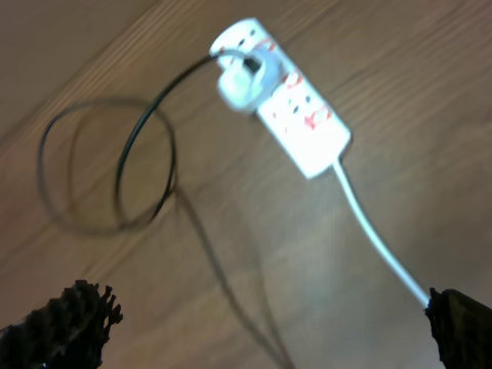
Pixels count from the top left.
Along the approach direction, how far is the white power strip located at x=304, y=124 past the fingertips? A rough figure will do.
About 29 centimeters, forward only.

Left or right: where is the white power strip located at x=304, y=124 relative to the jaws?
Pretty sure it's right.

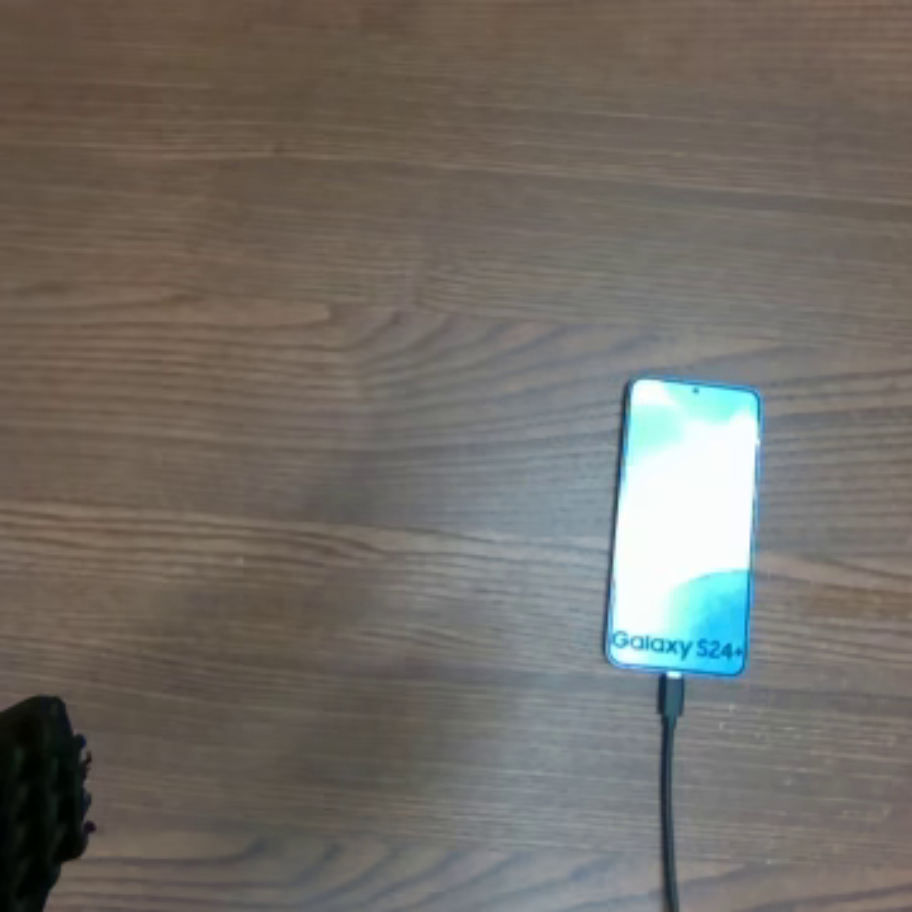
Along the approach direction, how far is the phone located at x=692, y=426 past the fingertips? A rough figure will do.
About 34 centimeters, forward only.

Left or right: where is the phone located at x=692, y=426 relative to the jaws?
Pretty sure it's right.

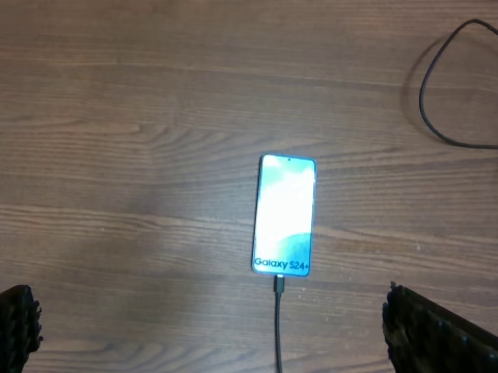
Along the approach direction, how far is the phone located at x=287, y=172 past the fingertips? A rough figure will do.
About 35 centimeters, forward only.

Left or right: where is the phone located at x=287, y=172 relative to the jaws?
Pretty sure it's right.

